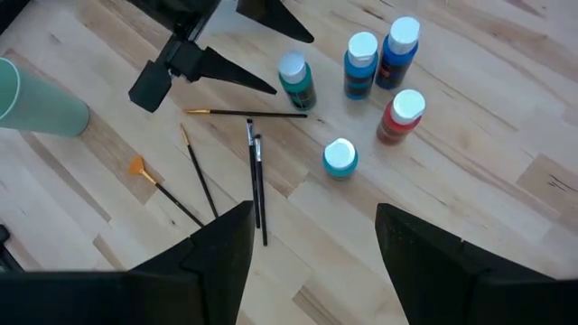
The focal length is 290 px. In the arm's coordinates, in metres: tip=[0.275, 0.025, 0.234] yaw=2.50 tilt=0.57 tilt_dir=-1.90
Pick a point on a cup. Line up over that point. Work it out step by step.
Cup: pixel (39, 108)
Going straight down, the gripper lands at: (340, 215)
Error right in the picture: about -0.359 m
Error up in the picture: about 0.129 m
Picture right, in the arm's axes = (cos(yaw), sin(yaw)) = (cos(2.50), sin(2.50)) = (-0.801, 0.598)
Picture up, in the arm's axes = (-sin(yaw), cos(yaw)) = (-0.598, -0.801)
Move = error right * picture right + error up * picture up = -0.359 * (-0.801, 0.598) + 0.129 * (-0.598, -0.801) = (0.210, -0.318) m
New position = tip + move = (0.275, 0.025) + (0.210, -0.318) = (0.485, -0.293) m
Length of the move = sqrt(0.210^2 + (-0.318)^2) = 0.381 m
Lined up before moving (within 0.02 m)? 0.381 >= 0.02, so no
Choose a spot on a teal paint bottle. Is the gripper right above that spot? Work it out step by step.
Teal paint bottle: pixel (295, 78)
Going straight down, the gripper lands at: (340, 215)
Error right in the picture: about -0.036 m
Error up in the picture: about 0.132 m
Picture right, in the arm's axes = (cos(yaw), sin(yaw)) = (cos(2.50), sin(2.50)) = (-0.801, 0.598)
Picture up, in the arm's axes = (-sin(yaw), cos(yaw)) = (-0.598, -0.801)
Move = error right * picture right + error up * picture up = -0.036 * (-0.801, 0.598) + 0.132 * (-0.598, -0.801) = (-0.050, -0.127) m
New position = tip + move = (0.275, 0.025) + (-0.050, -0.127) = (0.225, -0.102) m
Length of the move = sqrt((-0.050)^2 + (-0.127)^2) = 0.136 m
Lined up (within 0.02 m)? 0.136 >= 0.02, so no
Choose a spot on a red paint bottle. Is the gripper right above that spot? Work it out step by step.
Red paint bottle: pixel (406, 107)
Going straight down, the gripper lands at: (340, 215)
Error right in the picture: about 0.063 m
Error up in the picture: about 0.092 m
Picture right, in the arm's axes = (cos(yaw), sin(yaw)) = (cos(2.50), sin(2.50)) = (-0.801, 0.598)
Picture up, in the arm's axes = (-sin(yaw), cos(yaw)) = (-0.598, -0.801)
Move = error right * picture right + error up * picture up = 0.063 * (-0.801, 0.598) + 0.092 * (-0.598, -0.801) = (-0.105, -0.036) m
New position = tip + move = (0.275, 0.025) + (-0.105, -0.036) = (0.170, -0.011) m
Length of the move = sqrt((-0.105)^2 + (-0.036)^2) = 0.111 m
Lined up (within 0.02 m)? 0.111 >= 0.02, so no
